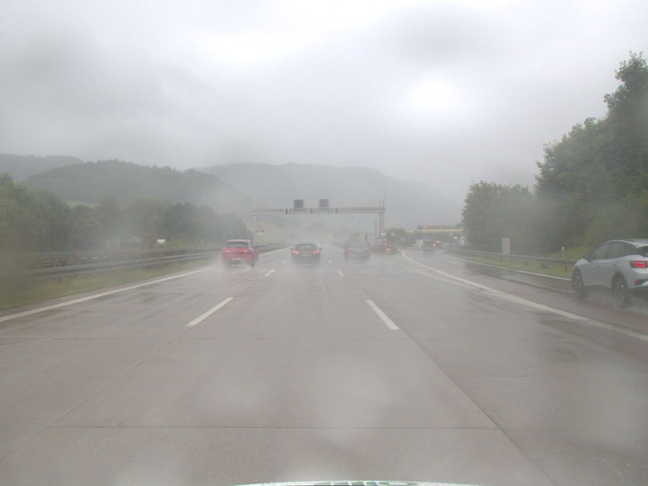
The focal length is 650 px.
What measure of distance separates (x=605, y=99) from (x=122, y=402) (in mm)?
41131

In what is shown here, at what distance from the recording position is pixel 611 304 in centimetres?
1644

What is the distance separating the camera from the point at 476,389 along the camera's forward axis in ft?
23.6

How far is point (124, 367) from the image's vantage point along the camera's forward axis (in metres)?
8.33

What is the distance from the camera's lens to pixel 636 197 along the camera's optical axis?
1536 inches

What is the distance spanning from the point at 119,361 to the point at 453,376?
4.36 meters

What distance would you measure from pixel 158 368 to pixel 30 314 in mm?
7356

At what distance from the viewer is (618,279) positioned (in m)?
15.8

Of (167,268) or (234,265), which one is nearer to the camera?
(167,268)

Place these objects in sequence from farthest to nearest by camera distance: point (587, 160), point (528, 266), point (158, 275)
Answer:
point (587, 160), point (528, 266), point (158, 275)

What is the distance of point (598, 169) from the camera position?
4667 cm

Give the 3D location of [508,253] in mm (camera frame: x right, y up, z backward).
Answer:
(16358, -859, -57848)

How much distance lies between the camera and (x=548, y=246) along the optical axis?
50815 millimetres

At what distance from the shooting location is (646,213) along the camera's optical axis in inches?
1320

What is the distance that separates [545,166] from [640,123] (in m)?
11.1

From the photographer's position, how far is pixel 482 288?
23.0 metres

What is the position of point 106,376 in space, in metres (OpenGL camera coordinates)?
(-2.53, -1.47, -7.64)

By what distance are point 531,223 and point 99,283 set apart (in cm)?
3983

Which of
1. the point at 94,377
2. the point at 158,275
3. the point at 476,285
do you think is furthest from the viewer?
the point at 158,275

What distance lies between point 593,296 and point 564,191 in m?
36.2

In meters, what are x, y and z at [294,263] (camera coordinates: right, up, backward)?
(-1.69, -1.12, -37.91)

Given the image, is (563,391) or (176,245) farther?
(176,245)

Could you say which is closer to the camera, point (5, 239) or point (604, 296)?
point (604, 296)
